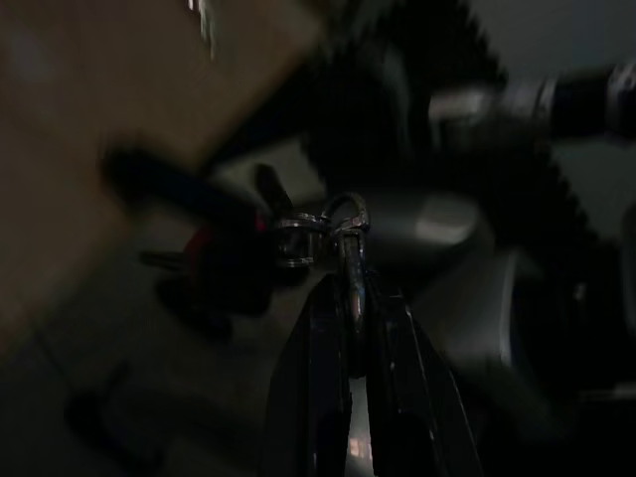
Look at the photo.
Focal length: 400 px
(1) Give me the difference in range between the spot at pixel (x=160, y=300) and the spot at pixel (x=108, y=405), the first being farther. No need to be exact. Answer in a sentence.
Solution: The gap is 11 centimeters.
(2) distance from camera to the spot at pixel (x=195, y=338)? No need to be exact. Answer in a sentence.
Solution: The camera is 84 centimeters from the spot at pixel (x=195, y=338).
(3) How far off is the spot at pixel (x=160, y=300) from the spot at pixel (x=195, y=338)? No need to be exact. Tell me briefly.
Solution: Just about 11 centimeters.
